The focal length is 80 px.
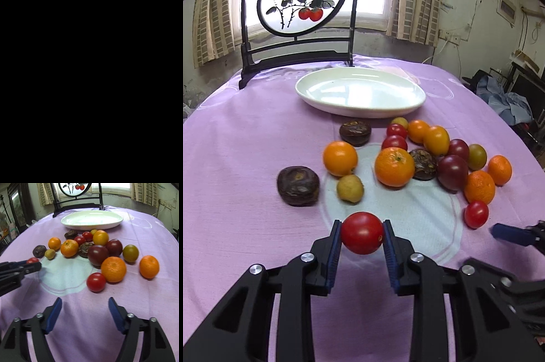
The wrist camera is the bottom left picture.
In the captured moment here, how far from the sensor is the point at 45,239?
0.273 metres

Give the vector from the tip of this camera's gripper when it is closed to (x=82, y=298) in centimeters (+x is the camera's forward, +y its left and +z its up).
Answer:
(0.7, 0.6, 0.1)

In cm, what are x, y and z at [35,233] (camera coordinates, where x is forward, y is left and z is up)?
(33.4, 27.0, 20.0)

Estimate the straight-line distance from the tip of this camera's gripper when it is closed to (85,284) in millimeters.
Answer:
32

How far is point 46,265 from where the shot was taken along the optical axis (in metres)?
0.189

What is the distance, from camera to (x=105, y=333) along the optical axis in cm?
9.6

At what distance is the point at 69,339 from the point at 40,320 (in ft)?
0.210

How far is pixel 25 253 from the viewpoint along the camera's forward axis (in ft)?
0.795

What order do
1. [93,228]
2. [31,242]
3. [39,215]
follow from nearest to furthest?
1. [93,228]
2. [31,242]
3. [39,215]

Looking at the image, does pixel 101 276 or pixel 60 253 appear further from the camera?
pixel 60 253

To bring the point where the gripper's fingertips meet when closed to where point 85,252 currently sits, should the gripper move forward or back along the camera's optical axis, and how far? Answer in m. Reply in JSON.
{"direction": "forward", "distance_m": 0.052}

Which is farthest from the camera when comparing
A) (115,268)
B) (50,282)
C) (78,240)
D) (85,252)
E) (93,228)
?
(93,228)

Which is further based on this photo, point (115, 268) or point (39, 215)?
point (39, 215)

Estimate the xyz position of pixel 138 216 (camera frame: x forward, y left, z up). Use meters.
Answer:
(0.364, -0.300, 0.342)

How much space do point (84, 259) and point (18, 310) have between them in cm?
19.3

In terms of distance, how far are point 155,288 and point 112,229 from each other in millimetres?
236

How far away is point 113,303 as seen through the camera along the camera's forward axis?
9.3 centimetres

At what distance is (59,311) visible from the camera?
0.321ft

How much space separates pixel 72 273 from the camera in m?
0.166

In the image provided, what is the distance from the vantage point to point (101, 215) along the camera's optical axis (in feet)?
1.166

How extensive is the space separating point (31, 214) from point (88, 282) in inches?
72.28

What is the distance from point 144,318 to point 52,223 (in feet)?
1.725

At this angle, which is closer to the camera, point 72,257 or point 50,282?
point 50,282

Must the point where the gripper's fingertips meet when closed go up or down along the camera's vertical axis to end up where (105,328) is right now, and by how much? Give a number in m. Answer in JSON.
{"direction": "down", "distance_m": 0.037}

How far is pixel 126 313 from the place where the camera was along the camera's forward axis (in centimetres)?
7.6

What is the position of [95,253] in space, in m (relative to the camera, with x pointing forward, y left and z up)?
(0.152, -0.010, 0.035)

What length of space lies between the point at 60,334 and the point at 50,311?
5.6 cm
